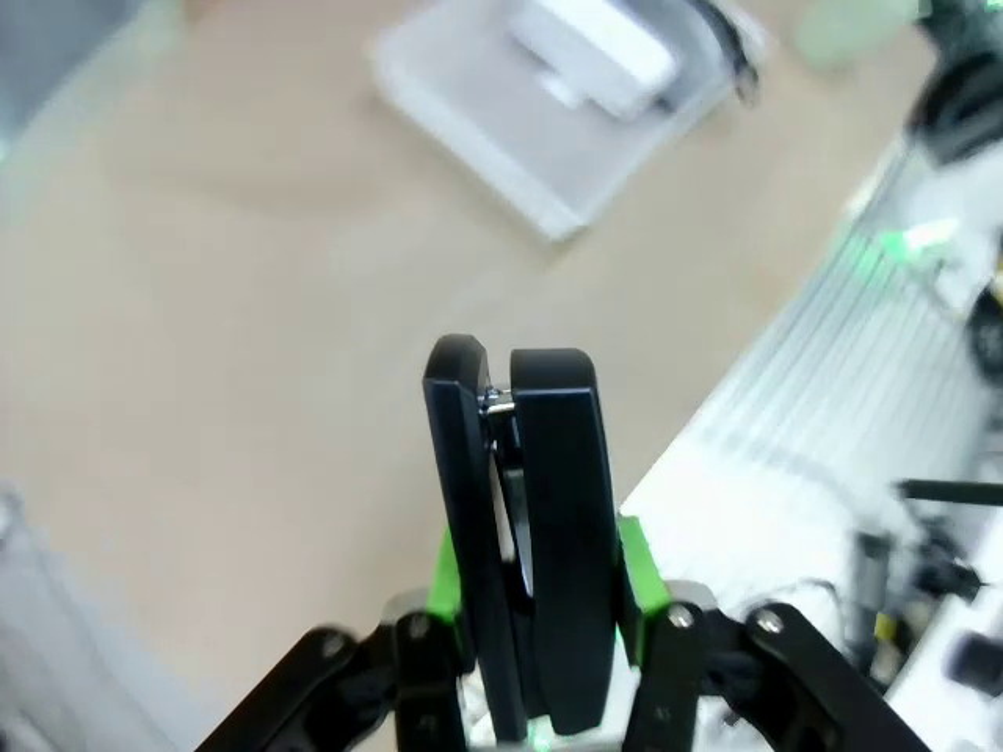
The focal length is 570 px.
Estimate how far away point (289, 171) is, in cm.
41.9
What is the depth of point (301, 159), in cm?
42.2
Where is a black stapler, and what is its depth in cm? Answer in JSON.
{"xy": [549, 470], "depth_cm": 12.2}
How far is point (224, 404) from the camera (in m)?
0.400
